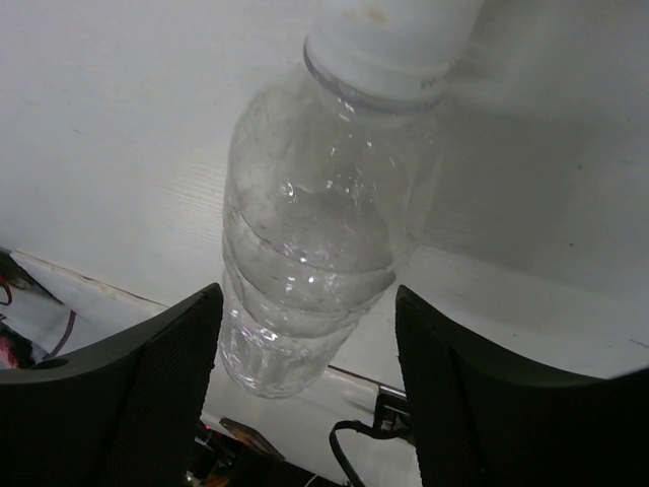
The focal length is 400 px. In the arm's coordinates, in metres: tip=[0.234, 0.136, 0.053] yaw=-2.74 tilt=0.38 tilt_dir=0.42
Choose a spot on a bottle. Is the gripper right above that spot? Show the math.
Bottle: at (337, 147)
Going straight down, the gripper lands at: (323, 263)
Gap right in the picture ≈ -0.003 m
Gap up in the picture ≈ 0.042 m
Picture right, in the arm's axes = (cos(yaw), sin(yaw)) = (cos(-2.74), sin(-2.74)) = (-0.920, -0.391)
Picture up, in the arm's axes = (-sin(yaw), cos(yaw)) = (0.391, -0.920)
Move = gap right * picture right + gap up * picture up = -0.003 * (-0.920, -0.391) + 0.042 * (0.391, -0.920) = (0.019, -0.037) m
New position = tip + move = (0.234, 0.136) + (0.019, -0.037) = (0.253, 0.099) m
Distance to move = sqrt(0.019^2 + (-0.037)^2) = 0.042 m
Lined up (within 0.02 m)? 0.042 >= 0.02, so no
